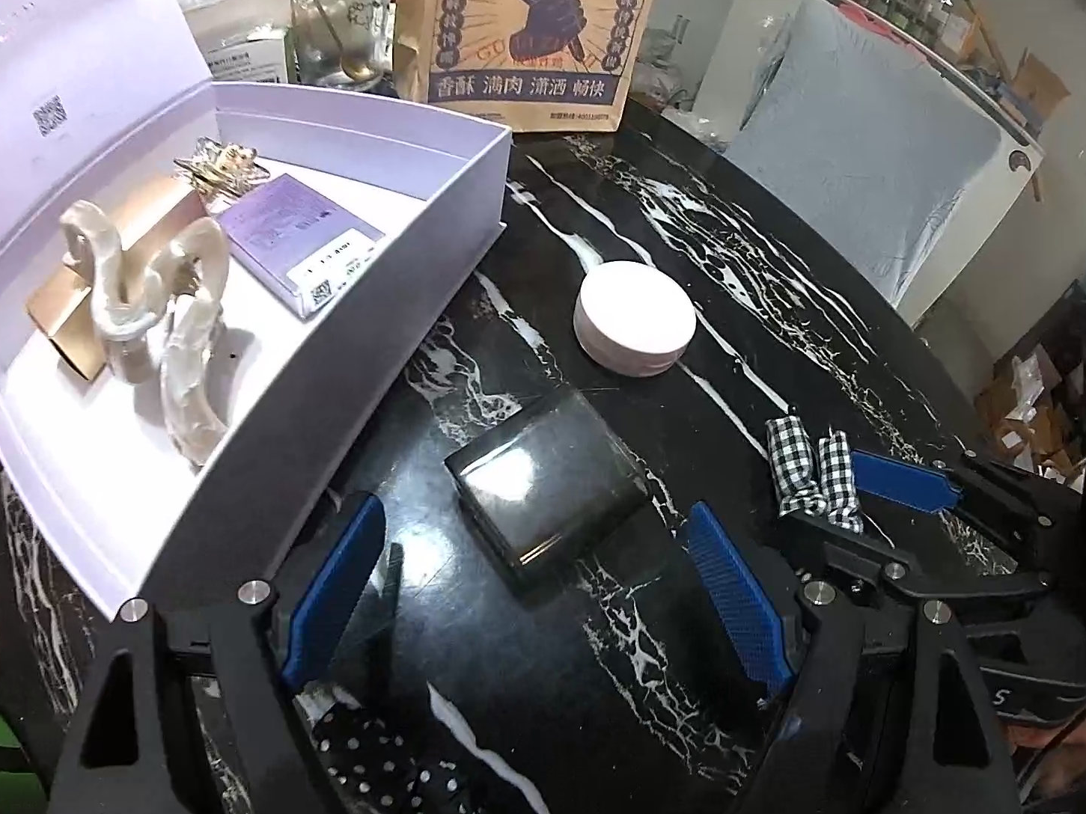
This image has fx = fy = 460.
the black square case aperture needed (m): 0.046
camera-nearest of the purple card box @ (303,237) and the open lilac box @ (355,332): open lilac box
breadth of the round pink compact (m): 0.048
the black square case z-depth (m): 0.118
